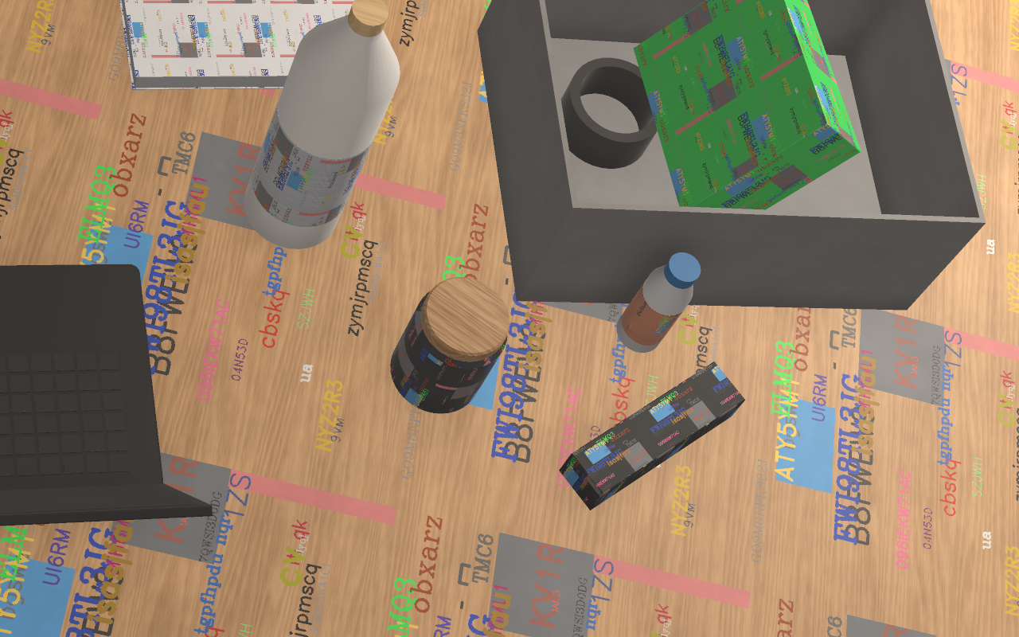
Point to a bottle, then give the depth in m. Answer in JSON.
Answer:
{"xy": [658, 303], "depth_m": 2.081}

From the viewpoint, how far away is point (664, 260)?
2109 mm

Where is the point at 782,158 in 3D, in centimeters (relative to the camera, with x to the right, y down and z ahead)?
(24.4, -14.3, 208.0)

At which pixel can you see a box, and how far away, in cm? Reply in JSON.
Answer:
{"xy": [651, 435], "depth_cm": 207.2}

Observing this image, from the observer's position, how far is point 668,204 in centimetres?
224.0

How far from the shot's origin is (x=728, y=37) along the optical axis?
2166 mm

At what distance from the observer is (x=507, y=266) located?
7.079 feet

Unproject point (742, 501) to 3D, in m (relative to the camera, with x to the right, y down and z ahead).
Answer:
(0.211, 0.166, 2.110)

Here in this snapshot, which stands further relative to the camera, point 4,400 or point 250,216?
point 250,216

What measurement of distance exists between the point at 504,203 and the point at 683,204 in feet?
0.57

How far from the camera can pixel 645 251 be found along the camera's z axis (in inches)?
82.19

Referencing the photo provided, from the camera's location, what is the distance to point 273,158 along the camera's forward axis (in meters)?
2.01

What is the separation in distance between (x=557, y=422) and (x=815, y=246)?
286mm

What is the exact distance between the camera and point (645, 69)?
2218mm

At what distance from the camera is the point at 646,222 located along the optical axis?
6.695ft

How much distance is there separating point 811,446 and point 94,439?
664 millimetres

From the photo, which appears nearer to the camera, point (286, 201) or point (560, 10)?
point (286, 201)

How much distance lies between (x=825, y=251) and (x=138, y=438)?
64.8 cm

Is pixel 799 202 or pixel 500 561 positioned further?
pixel 799 202
